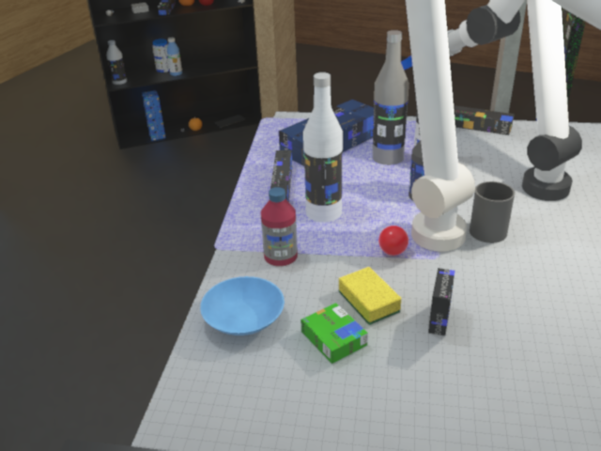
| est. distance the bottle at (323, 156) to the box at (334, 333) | 37.4cm |
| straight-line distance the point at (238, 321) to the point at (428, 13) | 59.8cm |
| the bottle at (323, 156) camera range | 124.0cm |
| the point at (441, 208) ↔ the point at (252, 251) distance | 37.0cm |
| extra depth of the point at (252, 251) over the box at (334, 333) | 23.2cm |
